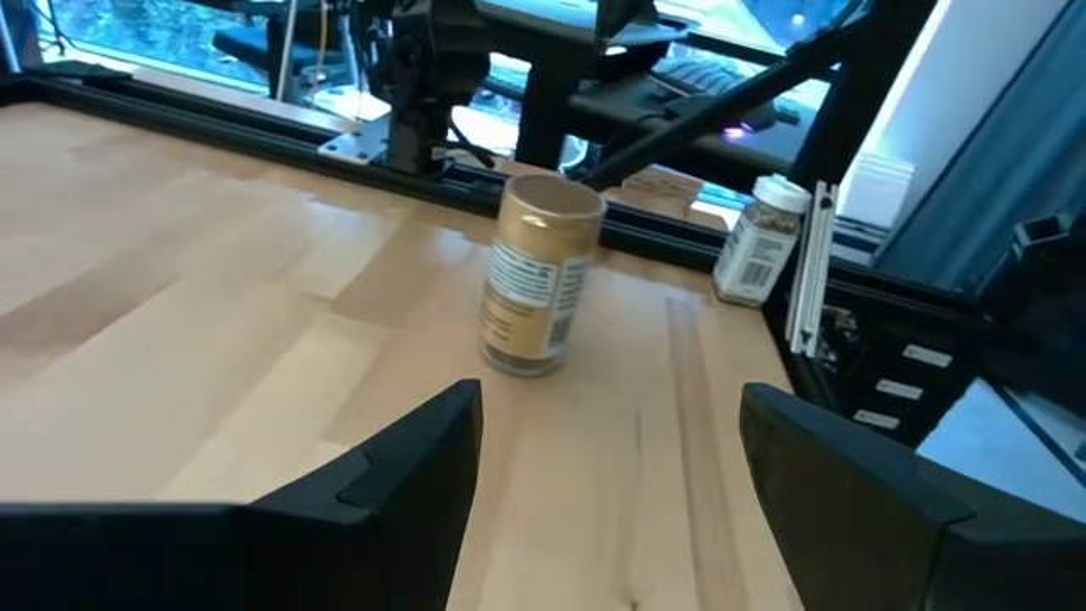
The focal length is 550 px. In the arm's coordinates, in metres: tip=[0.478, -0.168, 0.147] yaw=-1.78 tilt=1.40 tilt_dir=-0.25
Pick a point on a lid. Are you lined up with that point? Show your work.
Lid: at (783, 194)
Where the gripper would land if it went straight down: below the picture
Gap right in the picture ≈ 0.189 m
Gap up in the picture ≈ 0.346 m
Picture right, in the arm's axes = (cos(yaw), sin(yaw)) = (cos(-1.78), sin(-1.78)) = (-0.208, -0.978)
Picture up, in the arm's axes = (-sin(yaw), cos(yaw)) = (0.978, -0.208)
Move = gap right · picture right + gap up · picture up = 0.189 · (-0.208, -0.978) + 0.346 · (0.978, -0.208) = (0.299, -0.257) m
Target = tip + move = (0.478, -0.168) + (0.299, -0.257) = (0.777, -0.425) m
Distance to move = √(0.299² + (-0.257)²) = 0.394 m
Lined up (within 0.02 m)? 0.394 ≥ 0.02, so no
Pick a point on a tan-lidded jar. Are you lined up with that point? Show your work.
Tan-lidded jar: at (552, 209)
Where the gripper would land if it went straight down: below the picture
Gap right in the picture ≈ -0.001 m
Gap up in the picture ≈ 0.204 m
Picture right, in the arm's axes = (cos(yaw), sin(yaw)) = (cos(-1.78), sin(-1.78)) = (-0.208, -0.978)
Picture up, in the arm's axes = (-sin(yaw), cos(yaw)) = (0.978, -0.208)
Move = gap right · picture right + gap up · picture up = -0.001 · (-0.208, -0.978) + 0.204 · (0.978, -0.208) = (0.200, -0.041) m
Target = tip + move = (0.478, -0.168) + (0.200, -0.041) = (0.678, -0.209) m
Distance to move = √(0.200² + (-0.041)²) = 0.204 m
Lined up (within 0.02 m)? 0.204 ≥ 0.02, so no
